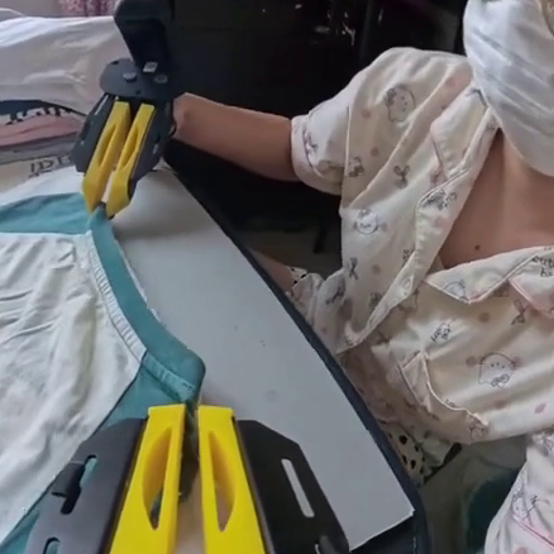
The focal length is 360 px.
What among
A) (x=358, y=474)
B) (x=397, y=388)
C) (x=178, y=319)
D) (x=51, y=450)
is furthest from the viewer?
(x=397, y=388)

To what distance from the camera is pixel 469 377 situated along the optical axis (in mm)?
497

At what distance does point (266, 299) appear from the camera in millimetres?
434

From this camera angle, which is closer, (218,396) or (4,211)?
(218,396)

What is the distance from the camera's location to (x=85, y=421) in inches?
10.17

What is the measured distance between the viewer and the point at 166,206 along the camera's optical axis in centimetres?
57.4

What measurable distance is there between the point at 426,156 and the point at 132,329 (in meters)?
0.500

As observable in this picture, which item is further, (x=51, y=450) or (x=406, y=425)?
(x=406, y=425)

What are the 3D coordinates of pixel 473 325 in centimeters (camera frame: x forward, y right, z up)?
(49.6, 29.1, -5.0)

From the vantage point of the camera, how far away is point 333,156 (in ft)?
2.209

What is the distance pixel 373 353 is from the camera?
2.299 ft

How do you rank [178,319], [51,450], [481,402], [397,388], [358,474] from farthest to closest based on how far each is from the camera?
[397,388] > [481,402] > [178,319] > [358,474] > [51,450]

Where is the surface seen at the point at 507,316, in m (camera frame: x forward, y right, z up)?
(0.462, 0.327, -0.030)

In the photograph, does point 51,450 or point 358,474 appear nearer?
point 51,450

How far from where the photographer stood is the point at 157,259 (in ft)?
1.483

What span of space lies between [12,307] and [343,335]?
26.60 inches

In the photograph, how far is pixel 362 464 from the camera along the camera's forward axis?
288 millimetres

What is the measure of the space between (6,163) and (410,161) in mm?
950

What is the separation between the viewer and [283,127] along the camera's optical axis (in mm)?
744

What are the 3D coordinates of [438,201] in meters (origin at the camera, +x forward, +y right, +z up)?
(0.533, 0.243, 0.125)

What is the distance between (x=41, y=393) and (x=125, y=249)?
9.37 inches

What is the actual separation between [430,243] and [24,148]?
3.237 ft

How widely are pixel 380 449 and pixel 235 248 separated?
1.061 ft
